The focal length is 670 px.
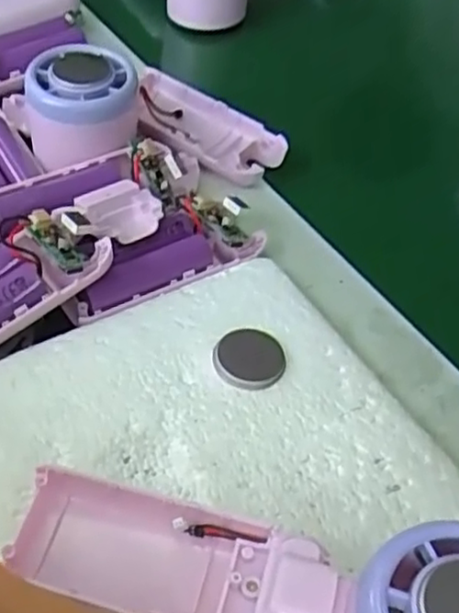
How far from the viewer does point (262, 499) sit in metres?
0.251

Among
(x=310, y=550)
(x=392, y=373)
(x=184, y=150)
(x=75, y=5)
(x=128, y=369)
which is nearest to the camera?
(x=310, y=550)

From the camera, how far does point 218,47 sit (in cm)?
50.5

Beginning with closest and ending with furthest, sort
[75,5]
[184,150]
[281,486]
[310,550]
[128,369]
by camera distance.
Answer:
[310,550]
[281,486]
[128,369]
[184,150]
[75,5]

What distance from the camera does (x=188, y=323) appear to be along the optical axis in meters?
0.300

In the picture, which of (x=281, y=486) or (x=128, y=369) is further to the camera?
(x=128, y=369)

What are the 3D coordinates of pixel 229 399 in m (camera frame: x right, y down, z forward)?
(0.000, 0.039, 0.279)

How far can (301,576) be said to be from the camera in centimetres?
19.9

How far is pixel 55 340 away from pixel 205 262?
0.083m

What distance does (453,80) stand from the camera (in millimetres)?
919

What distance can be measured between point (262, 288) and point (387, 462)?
0.101 m

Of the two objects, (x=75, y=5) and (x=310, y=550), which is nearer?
(x=310, y=550)

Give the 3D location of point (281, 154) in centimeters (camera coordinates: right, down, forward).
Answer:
(2.7, -8.1, 40.1)

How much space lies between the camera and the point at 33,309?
10.92 inches

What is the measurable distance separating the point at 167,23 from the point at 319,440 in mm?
345

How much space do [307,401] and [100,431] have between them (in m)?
0.087

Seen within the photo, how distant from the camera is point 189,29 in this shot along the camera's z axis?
0.499 m

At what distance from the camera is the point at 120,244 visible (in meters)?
0.315

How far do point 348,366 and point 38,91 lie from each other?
198mm

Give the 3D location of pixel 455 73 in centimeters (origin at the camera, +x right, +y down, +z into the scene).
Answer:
(26.3, -26.7, 91.1)

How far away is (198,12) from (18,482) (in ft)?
1.211

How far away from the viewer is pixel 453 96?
942 millimetres
